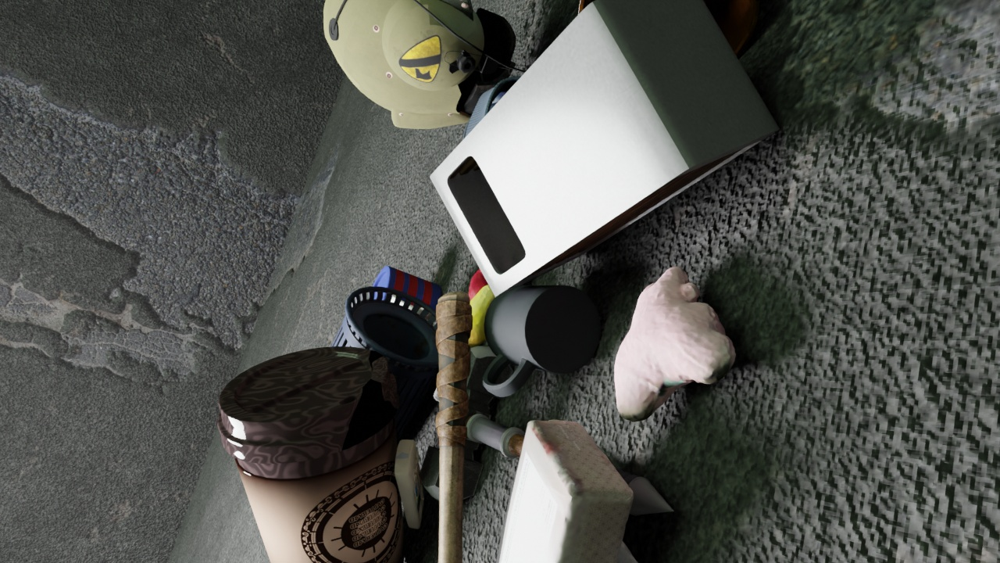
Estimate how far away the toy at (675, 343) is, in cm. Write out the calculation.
Edges: (615, 405), (733, 343)
Real size across the view ≈ 8.7 cm
Size in the image = √((733 - 615)² + (405 - 343)²) = 133 px
Focal length ≈ 720 px
Distance from the camera = focal length × real size / size in the image = 720 × 8.7 / 133 = 47.1 cm
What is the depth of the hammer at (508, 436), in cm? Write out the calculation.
Edges: (472, 347), (671, 512)
Real size across the view ≈ 20.9 cm
Size in the image = √((671 - 472)² + (512 - 347)²) = 259 px
Distance from the camera = focal length × real size / size in the image = 720 × 20.9 / 259 = 58.1 cm
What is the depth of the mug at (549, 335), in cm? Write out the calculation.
Edges: (484, 335), (601, 335)
Real size across the view ≈ 9.8 cm
Size in the image = 601 - 484 = 117 px
Distance from the camera = focal length × real size / size in the image = 720 × 9.8 / 117 = 60.3 cm
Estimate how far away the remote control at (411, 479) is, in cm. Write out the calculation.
Edges: (403, 439), (414, 529)
Real size across the view ≈ 9.1 cm
Size in the image = √((414 - 403)² + (529 - 439)²) = 91 px
Distance from the camera = focal length × real size / size in the image = 720 × 9.1 / 91 = 72.0 cm
